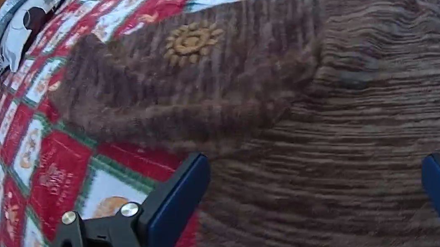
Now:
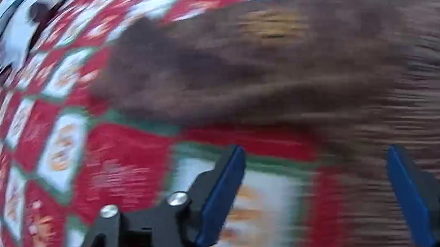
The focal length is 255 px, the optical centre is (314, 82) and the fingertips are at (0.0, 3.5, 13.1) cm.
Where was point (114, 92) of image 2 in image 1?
[62, 104]
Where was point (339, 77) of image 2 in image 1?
[234, 103]
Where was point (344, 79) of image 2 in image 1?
[238, 106]
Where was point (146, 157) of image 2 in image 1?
[74, 165]
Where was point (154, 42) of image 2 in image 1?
[90, 59]
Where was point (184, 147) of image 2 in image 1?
[98, 159]
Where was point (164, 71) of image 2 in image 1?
[94, 88]
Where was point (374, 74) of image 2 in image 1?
[272, 101]
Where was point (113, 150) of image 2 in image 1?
[55, 155]
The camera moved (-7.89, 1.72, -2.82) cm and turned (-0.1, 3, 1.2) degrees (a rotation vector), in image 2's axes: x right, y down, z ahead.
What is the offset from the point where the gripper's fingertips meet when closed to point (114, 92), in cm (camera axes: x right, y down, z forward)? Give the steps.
Match in image 1: (62, 104)
Lens distortion: too large to triangulate
Depth by eye ≈ 16.9 cm
Right of the camera ≈ -17.1 cm
Down from the camera ≈ 0.8 cm
From the fingertips = (right, down, depth) − fingertips = (-17.1, 0.8, 16.9) − (0.0, 3.5, 13.1) = (-17.1, -2.7, 3.8) cm
Between the fingers? no
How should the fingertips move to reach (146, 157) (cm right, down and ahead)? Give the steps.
Match in image 1: (74, 165)
Lens distortion: too large to triangulate
Depth by eye ≈ 14.4 cm
Right of the camera ≈ -11.7 cm
Down from the camera ≈ 5.3 cm
From the fingertips = (right, down, depth) − fingertips = (-11.7, 5.3, 14.4) − (0.0, 3.5, 13.1) = (-11.7, 1.8, 1.3) cm
Between the fingers? no
